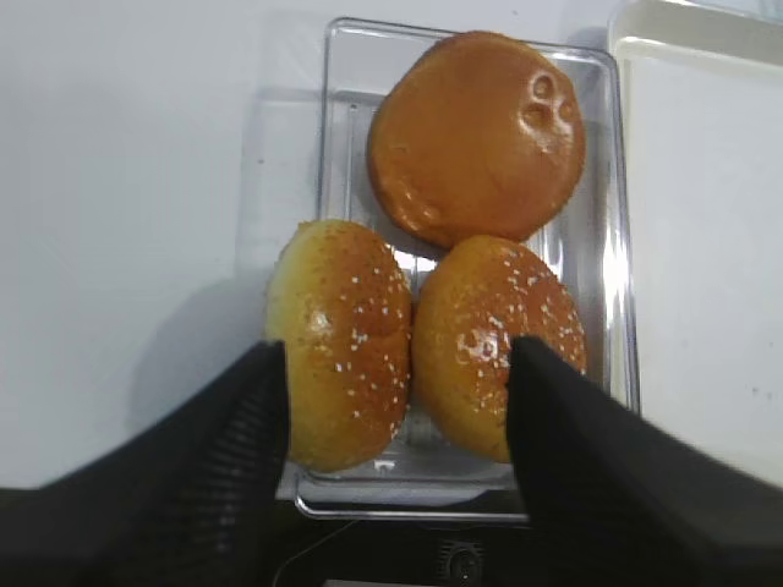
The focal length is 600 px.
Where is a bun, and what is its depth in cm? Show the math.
Location: (338, 306)
Edge pixels: (338, 220), (338, 468)
Size in the image = 468 - 220 = 248 px
Real size ≈ 8.6 cm
Distance = focal length × real size / size in the image = 600 × 8.6 / 248 = 20.8 cm
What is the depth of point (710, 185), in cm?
32.2
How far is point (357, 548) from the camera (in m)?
0.26
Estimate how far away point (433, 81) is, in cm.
24.8
